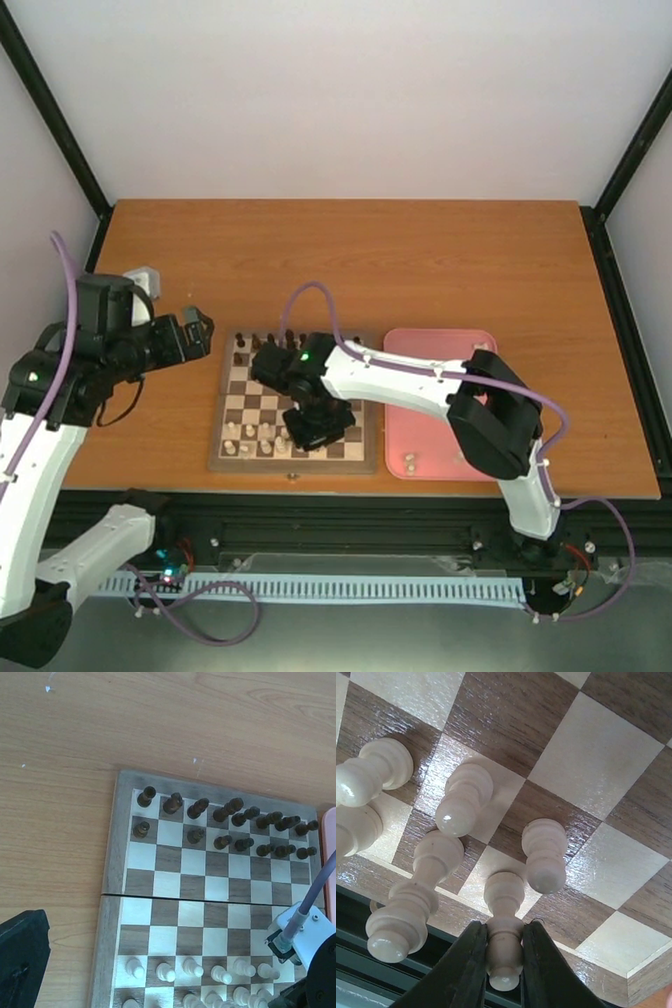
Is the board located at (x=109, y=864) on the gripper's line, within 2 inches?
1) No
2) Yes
1)

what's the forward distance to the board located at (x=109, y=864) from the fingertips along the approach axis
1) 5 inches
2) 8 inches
2)

